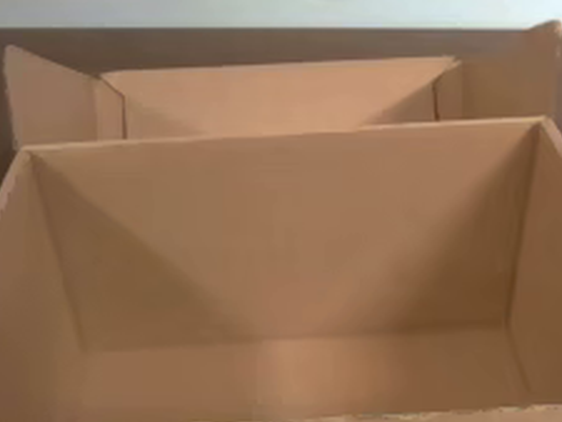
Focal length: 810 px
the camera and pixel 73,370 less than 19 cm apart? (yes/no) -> No
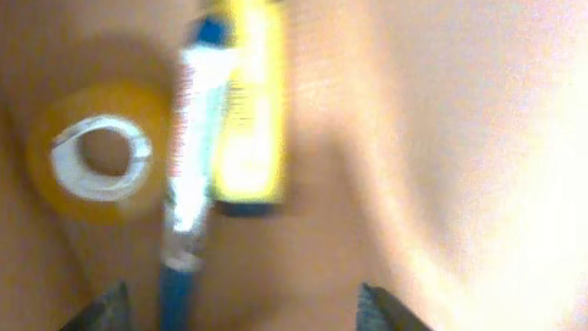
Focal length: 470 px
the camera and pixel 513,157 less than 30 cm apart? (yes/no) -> Yes
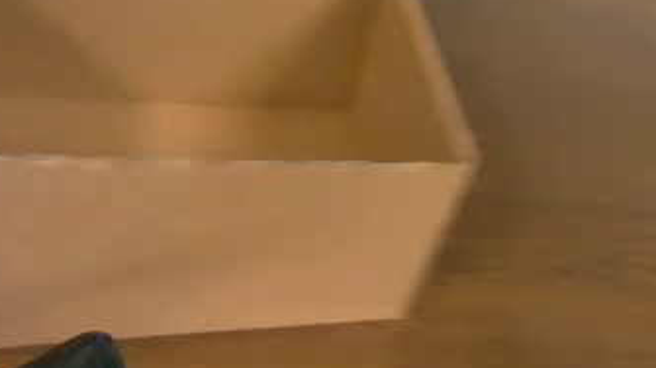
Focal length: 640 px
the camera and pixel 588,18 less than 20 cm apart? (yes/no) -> No
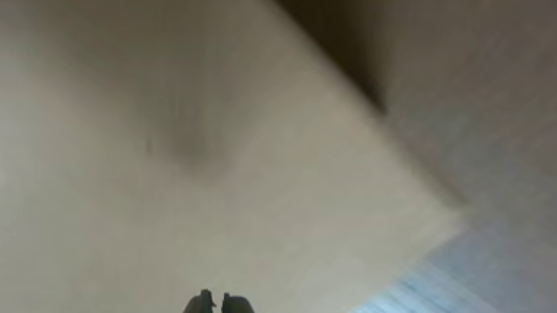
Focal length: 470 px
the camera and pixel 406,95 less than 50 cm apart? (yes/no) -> Yes
